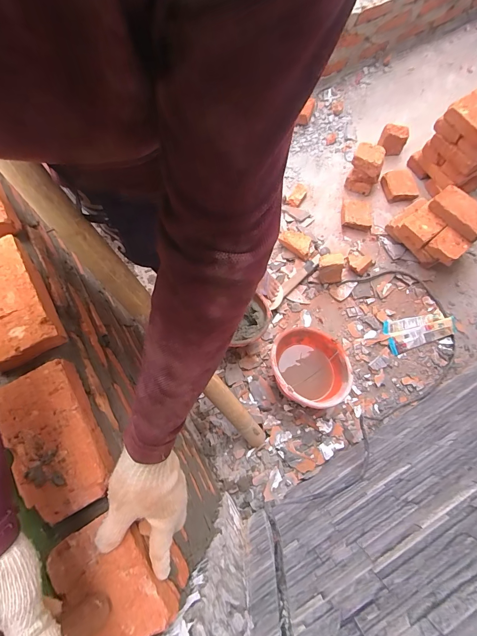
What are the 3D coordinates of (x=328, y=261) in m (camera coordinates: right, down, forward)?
(0.315, -0.198, 1.115)

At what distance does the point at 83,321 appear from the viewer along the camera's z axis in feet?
2.021

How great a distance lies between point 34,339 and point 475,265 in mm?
1454

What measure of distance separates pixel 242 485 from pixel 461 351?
881mm

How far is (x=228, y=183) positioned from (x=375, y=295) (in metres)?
1.117

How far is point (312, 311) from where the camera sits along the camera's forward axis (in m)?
1.175

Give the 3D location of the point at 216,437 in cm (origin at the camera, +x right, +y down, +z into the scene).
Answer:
(-7.2, 38.4, 102.2)

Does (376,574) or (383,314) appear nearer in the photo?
(376,574)

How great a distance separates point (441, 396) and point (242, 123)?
1044mm

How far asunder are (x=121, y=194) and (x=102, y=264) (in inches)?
5.01

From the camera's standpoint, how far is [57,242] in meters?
0.731

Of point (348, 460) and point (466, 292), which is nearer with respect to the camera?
point (348, 460)

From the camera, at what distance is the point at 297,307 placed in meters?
1.169

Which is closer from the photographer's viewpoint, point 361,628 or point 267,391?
point 361,628

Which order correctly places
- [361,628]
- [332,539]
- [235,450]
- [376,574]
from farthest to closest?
[235,450]
[332,539]
[376,574]
[361,628]

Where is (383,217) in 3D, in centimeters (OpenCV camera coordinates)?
(58.1, -40.5, 127.9)

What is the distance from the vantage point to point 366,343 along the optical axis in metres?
1.118

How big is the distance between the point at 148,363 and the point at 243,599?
474 millimetres

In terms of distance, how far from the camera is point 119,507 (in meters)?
0.343

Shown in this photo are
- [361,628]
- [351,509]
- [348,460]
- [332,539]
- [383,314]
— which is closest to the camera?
[361,628]

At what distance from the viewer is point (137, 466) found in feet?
1.101

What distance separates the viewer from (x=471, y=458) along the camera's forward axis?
52.8cm

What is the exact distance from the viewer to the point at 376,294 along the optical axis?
1189 mm
